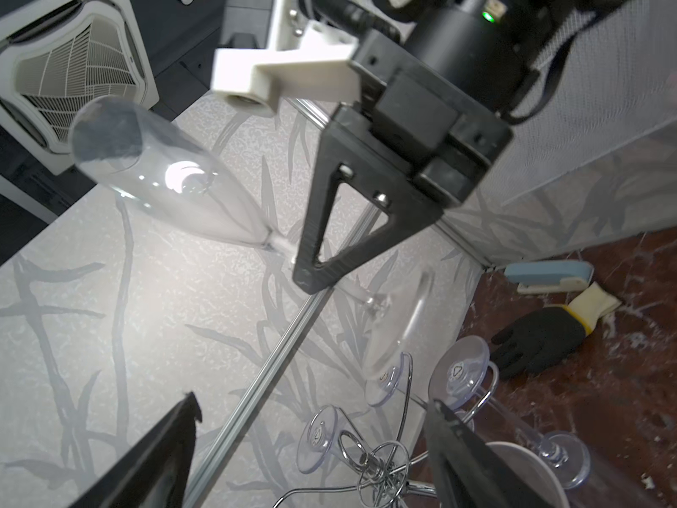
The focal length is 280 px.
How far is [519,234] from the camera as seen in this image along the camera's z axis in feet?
2.722

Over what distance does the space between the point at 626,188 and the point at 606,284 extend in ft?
0.638

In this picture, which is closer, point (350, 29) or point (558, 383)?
point (350, 29)

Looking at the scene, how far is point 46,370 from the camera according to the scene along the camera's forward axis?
49.5 cm

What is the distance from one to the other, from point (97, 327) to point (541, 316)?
2.960 feet

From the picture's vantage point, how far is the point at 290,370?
0.674 meters

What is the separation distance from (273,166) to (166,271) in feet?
1.253

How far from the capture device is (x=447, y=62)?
0.408 feet

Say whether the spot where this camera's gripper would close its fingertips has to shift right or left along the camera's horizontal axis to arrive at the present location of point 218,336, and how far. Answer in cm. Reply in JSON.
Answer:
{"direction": "left", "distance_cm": 26.7}

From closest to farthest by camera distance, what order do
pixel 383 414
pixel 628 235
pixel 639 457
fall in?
pixel 639 457 → pixel 628 235 → pixel 383 414

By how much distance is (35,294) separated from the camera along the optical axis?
0.513m

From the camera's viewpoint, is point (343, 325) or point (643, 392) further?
point (343, 325)

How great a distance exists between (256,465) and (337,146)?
2.253 feet

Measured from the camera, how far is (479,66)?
12.4cm

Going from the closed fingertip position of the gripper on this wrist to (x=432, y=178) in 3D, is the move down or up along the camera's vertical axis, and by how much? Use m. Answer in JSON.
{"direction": "up", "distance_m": 0.078}

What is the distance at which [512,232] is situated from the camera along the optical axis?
839 mm

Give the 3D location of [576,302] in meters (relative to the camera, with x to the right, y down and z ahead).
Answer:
(0.445, 0.085, 0.586)

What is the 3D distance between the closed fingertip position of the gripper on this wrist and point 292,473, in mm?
670

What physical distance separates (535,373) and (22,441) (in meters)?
0.935

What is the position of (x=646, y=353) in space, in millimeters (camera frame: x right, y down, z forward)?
(447, 136, 466)

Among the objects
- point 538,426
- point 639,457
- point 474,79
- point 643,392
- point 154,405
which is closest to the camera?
point 474,79

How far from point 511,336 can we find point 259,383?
54.6cm

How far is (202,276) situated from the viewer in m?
0.646

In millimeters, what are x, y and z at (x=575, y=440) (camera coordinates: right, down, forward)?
(203, 151, 269)

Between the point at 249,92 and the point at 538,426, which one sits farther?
the point at 538,426

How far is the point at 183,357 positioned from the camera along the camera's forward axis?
593 millimetres

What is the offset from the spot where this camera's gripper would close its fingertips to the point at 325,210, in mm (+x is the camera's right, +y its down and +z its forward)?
(3, -71, 52)
